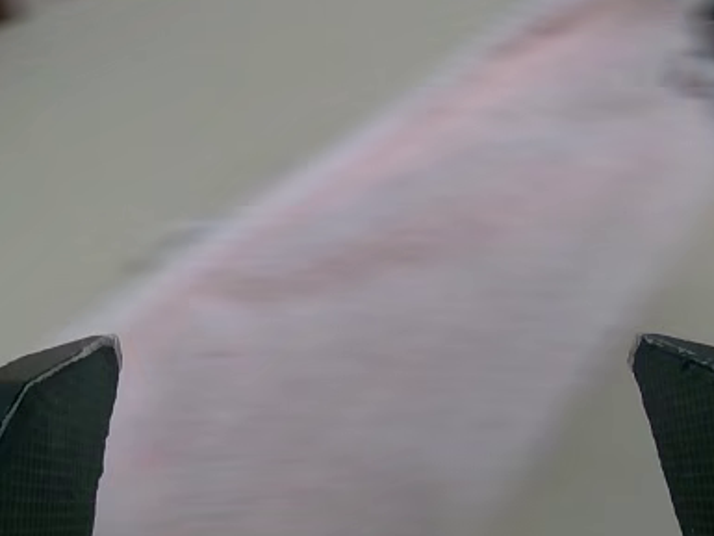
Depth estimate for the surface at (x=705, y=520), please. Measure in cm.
8.7 cm
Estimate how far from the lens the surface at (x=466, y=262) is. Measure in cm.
23.3 cm
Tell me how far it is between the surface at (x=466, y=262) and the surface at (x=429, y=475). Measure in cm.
8.2 cm
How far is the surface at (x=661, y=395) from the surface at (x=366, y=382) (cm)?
10.6 cm
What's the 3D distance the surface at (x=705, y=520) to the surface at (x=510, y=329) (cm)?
12.4 cm
